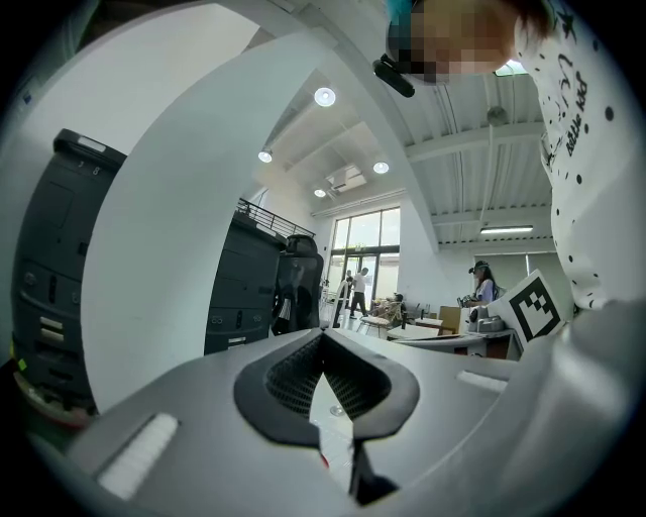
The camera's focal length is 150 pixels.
Q: I need to know if the spot at <439, 227> is closer than 6 meters to the camera. Yes or no?
A: yes
Q: Need to know the nearer one: the spot at <391, 135> or the spot at <293, 231>.
A: the spot at <391, 135>
Q: How far do you reckon the spot at <439, 227> is from the spot at <272, 246>? Answer in metres.
A: 4.01 meters
Q: Which sits in front relative to the camera, the spot at <307, 209> or the spot at <285, 269>?
A: the spot at <285, 269>
Q: Measure how far the spot at <391, 135> and the spot at <293, 231> are from each other. Answer in metres.
A: 6.06 meters
